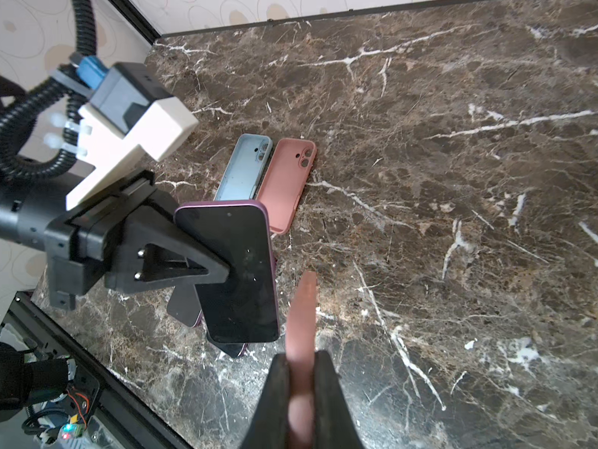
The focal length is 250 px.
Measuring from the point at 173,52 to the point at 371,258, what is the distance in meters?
0.708

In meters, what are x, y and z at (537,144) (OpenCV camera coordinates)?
(0.283, -0.089, 0.294)

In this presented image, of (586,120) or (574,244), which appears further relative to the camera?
(586,120)

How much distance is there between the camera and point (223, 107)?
527 millimetres

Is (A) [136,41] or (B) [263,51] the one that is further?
(A) [136,41]

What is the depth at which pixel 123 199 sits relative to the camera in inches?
7.16

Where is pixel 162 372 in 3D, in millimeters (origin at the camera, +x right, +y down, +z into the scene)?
(-218, 221, 410)

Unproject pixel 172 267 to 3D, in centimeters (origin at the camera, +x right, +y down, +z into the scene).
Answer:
(-10.5, 3.3, 21.3)

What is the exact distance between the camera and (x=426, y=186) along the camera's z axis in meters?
0.330

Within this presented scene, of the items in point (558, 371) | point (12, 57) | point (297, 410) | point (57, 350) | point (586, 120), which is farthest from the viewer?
point (12, 57)

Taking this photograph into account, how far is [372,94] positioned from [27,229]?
1.389 ft

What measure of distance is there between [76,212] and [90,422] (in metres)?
0.466

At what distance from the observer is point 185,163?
523 mm

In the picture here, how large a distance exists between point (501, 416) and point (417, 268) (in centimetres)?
14.9

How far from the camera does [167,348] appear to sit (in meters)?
0.418

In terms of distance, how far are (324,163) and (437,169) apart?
159mm

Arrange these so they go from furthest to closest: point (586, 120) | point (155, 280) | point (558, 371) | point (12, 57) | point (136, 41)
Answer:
point (136, 41) → point (12, 57) → point (586, 120) → point (558, 371) → point (155, 280)

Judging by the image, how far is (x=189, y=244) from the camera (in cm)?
19.2

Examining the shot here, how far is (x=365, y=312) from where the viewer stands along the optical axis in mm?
317

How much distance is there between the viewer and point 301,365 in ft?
0.273

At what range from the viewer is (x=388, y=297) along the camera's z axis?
0.312m

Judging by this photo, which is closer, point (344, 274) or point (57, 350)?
point (344, 274)

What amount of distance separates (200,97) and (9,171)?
1.538ft
